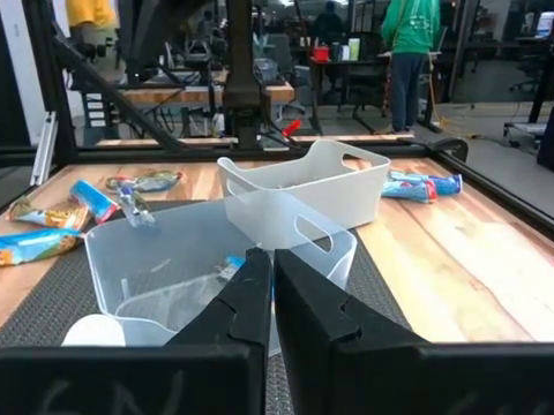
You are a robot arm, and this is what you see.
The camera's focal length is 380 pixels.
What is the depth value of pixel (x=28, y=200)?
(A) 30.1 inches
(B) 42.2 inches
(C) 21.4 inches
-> C
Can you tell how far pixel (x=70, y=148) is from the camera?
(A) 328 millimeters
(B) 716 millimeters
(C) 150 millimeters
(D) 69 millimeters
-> B
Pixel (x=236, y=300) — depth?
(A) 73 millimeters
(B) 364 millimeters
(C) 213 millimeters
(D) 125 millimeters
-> A
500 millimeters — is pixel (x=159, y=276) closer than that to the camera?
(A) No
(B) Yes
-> B
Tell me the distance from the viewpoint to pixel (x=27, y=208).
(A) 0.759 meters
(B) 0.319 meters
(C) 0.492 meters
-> C
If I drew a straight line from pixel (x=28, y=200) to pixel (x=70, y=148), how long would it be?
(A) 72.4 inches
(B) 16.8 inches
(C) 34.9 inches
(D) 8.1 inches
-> D
